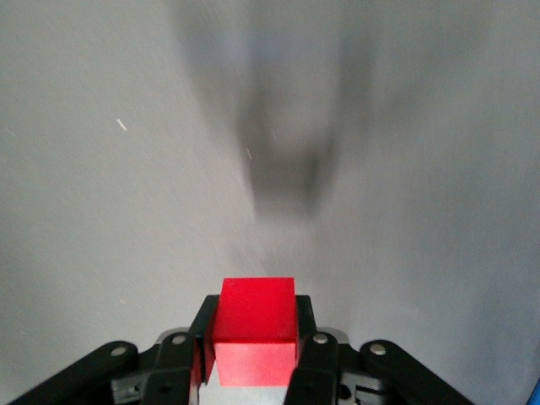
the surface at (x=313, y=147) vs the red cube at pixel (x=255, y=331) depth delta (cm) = 4.7
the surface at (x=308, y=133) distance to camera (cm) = 17.4
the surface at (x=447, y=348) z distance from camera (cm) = 27.0
